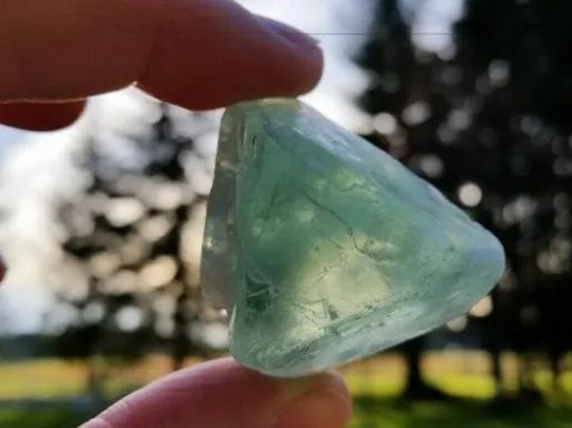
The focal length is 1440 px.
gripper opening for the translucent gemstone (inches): 1.6
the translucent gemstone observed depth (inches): 7.9
